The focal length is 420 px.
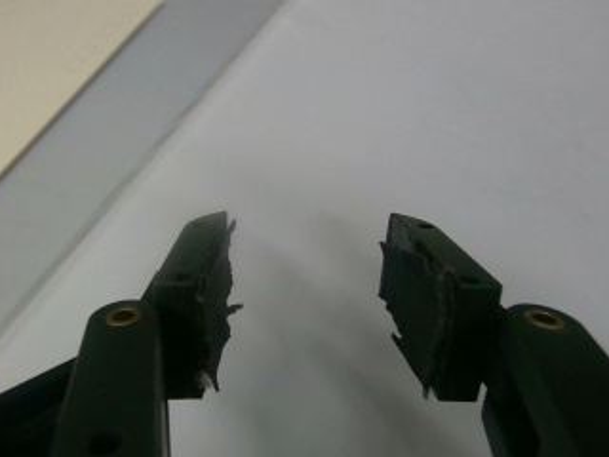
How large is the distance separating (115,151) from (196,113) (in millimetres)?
44

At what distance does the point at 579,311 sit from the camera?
15.9 centimetres

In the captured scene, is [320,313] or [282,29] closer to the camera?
[320,313]

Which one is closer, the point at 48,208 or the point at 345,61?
the point at 48,208

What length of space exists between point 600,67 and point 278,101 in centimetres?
16.3

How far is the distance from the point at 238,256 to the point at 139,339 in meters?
0.102

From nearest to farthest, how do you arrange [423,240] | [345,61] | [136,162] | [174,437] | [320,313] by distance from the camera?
[423,240], [174,437], [320,313], [136,162], [345,61]

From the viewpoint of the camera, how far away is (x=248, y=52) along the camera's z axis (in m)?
0.225

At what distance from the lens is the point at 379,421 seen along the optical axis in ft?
0.452

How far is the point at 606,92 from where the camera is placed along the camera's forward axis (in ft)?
0.702

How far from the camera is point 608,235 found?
0.573 feet

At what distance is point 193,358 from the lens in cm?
7.5

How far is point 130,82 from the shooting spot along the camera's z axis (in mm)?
212

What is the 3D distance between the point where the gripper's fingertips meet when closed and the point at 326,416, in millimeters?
62

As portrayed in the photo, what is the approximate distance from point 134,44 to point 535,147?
0.705 feet

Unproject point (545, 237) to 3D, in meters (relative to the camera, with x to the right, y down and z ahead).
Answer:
(0.095, 0.003, 0.173)

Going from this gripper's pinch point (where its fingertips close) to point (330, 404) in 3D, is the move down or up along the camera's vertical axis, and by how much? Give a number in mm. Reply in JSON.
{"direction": "down", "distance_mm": 53}

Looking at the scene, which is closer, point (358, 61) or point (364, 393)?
point (364, 393)

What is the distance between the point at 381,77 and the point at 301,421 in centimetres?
16.8

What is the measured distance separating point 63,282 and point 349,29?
7.74 inches

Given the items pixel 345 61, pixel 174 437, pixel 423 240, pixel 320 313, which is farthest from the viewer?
pixel 345 61

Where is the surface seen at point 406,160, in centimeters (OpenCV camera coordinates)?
(4.5, -3.0, 19.0)

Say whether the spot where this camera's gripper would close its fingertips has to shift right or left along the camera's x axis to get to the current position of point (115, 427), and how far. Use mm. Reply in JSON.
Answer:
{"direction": "left", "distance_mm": 21}

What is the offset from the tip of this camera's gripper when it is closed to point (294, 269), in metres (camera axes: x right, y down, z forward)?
(-0.003, 0.010, 0.050)

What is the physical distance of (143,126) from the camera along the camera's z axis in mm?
197

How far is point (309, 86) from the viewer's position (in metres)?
0.212

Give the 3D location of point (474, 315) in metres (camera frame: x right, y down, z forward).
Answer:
(0.029, 0.015, 0.075)
